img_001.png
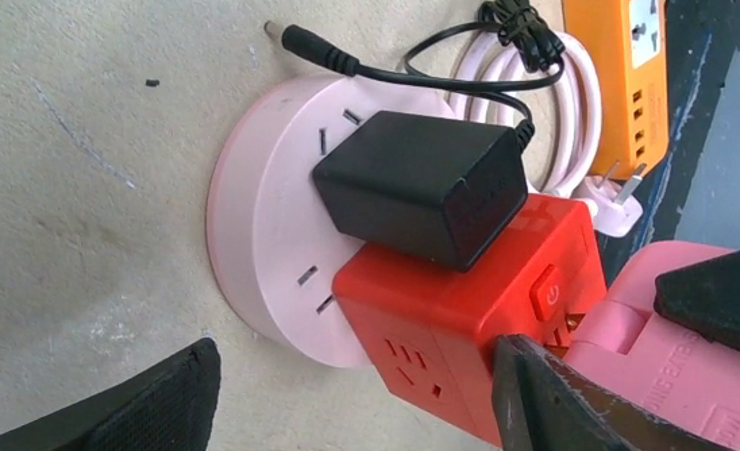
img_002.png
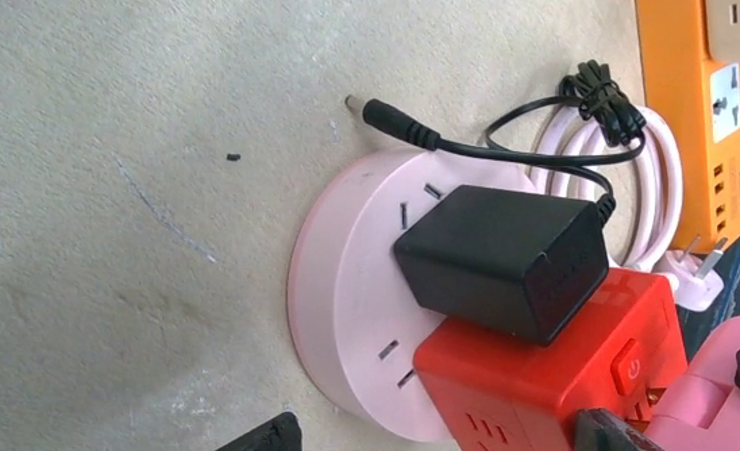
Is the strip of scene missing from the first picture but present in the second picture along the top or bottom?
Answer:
Top.
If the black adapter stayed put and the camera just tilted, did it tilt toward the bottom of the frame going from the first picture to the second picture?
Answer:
No.
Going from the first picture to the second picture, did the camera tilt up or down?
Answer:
Up.
